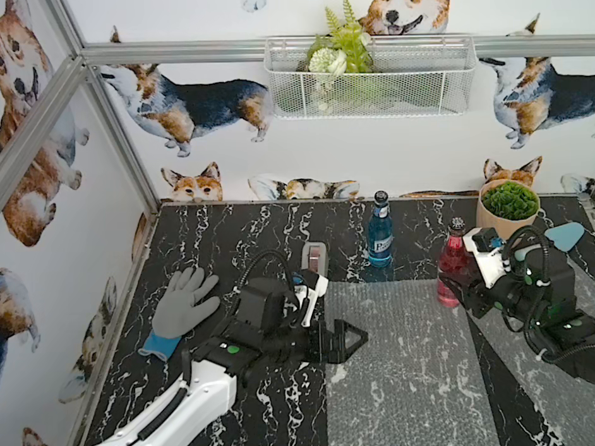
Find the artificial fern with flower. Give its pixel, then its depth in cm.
(340, 62), 83.1 cm
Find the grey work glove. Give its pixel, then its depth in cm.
(186, 302), 103.1 cm
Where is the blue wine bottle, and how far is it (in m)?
(381, 226), 1.008 m
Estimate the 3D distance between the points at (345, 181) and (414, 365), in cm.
53.2
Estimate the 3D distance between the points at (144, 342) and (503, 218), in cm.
81.6
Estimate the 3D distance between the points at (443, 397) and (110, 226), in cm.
68.4
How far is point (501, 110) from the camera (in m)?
1.097
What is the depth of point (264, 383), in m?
0.922
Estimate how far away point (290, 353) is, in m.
0.709
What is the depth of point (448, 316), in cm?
101.2
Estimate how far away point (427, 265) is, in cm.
111.0
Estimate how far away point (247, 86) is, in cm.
103.3
